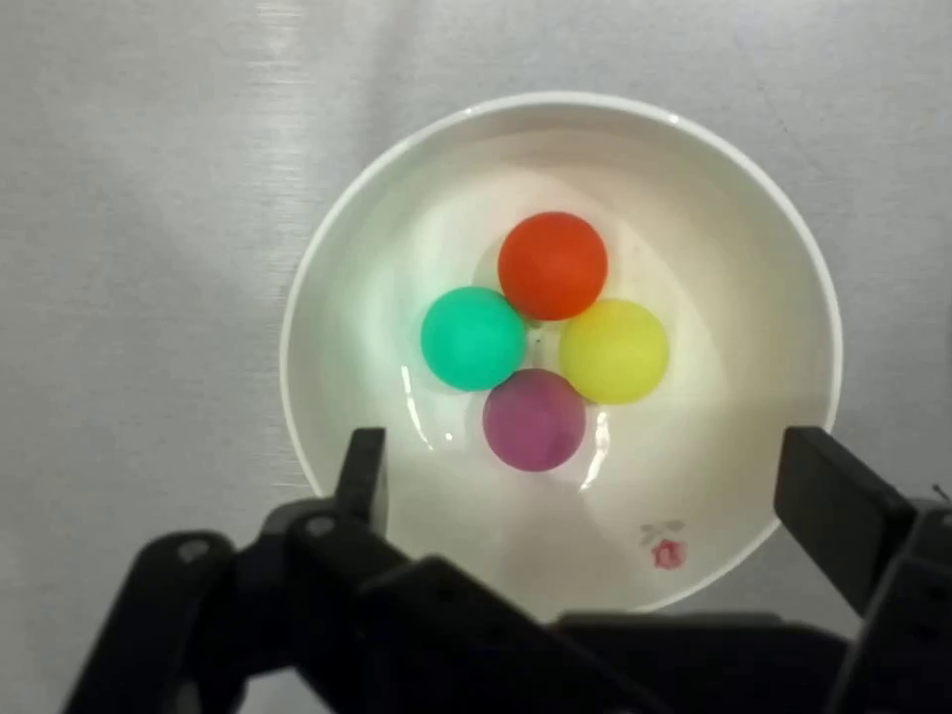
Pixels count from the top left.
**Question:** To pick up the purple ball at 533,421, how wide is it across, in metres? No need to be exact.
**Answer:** 0.04 m

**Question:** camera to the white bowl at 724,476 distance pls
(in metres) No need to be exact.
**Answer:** 0.25 m

